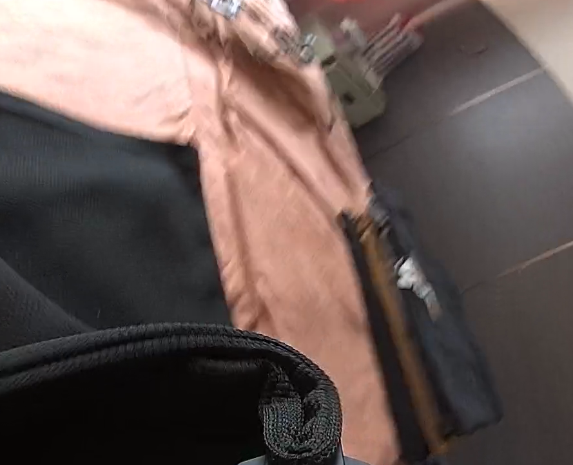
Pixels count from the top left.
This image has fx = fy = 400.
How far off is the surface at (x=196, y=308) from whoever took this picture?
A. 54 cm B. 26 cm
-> B
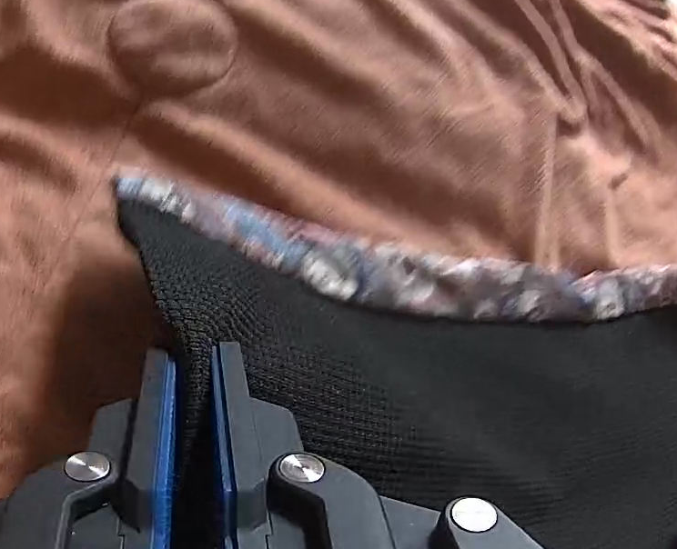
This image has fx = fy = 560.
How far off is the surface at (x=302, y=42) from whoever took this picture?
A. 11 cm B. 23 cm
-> B
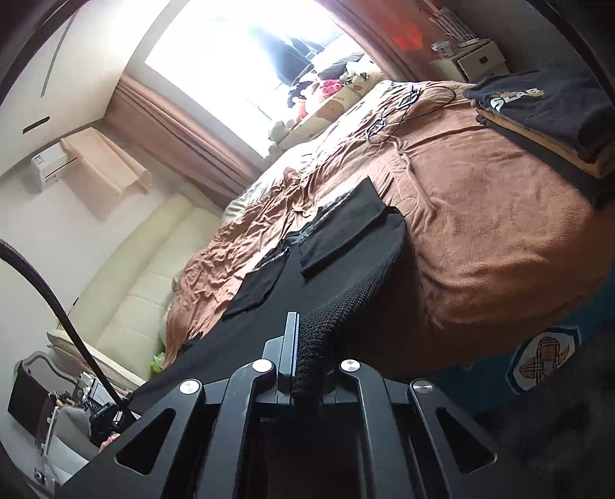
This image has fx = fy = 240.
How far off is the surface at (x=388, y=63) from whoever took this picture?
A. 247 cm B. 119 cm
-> B
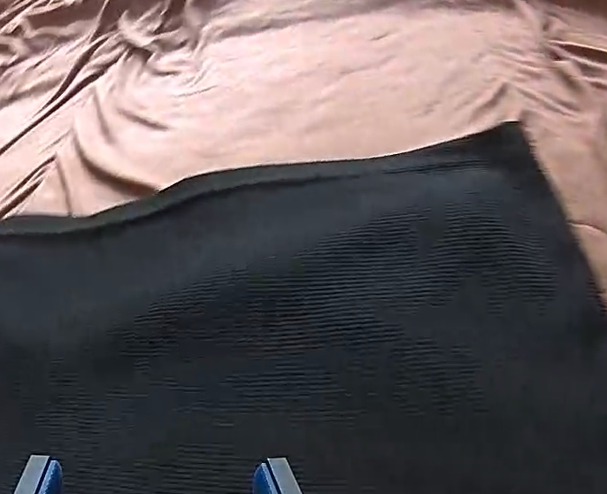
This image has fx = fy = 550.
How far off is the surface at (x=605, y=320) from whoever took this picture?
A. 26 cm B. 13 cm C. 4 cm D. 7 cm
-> A
